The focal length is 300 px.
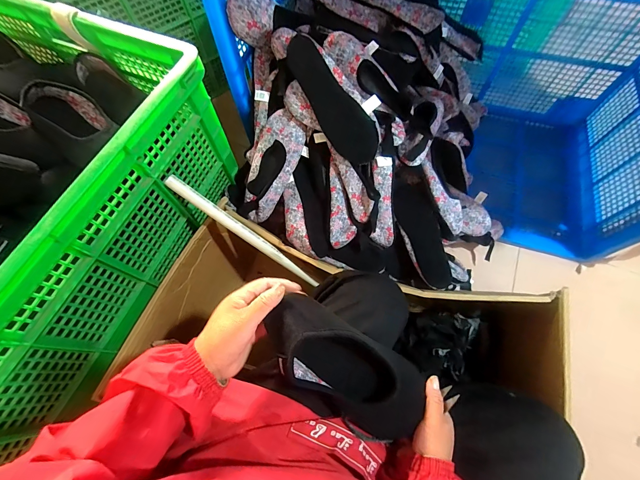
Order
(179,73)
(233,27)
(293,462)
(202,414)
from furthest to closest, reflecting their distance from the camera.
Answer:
(233,27) → (179,73) → (293,462) → (202,414)

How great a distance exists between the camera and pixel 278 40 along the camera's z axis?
0.617 meters

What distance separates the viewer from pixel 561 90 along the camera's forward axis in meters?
1.010

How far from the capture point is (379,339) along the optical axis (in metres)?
0.451

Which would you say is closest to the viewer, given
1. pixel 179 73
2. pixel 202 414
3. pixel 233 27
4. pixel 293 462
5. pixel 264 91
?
pixel 202 414

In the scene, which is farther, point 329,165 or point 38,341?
point 329,165

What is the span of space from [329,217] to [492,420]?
454mm

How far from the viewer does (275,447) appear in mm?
361

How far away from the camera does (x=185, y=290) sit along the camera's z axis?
663 mm

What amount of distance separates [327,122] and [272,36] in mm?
208

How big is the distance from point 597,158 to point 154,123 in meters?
1.249

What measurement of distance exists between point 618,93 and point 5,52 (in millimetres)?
1668

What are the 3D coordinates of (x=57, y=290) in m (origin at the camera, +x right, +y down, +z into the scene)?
(-0.382, 0.074, 0.437)

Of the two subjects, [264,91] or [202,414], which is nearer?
[202,414]

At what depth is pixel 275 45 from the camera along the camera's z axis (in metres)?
0.621

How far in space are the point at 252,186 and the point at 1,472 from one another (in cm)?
53.6

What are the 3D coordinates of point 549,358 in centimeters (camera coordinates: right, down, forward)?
(42.1, 21.8, 55.2)

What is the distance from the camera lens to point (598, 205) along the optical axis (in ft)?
2.950

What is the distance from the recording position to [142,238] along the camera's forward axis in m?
0.564

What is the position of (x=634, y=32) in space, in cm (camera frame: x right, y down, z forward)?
(86.3, -57.0, 82.5)

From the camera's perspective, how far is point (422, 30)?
750 mm

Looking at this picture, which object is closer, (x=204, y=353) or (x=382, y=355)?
(x=204, y=353)

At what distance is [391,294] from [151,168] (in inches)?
18.36
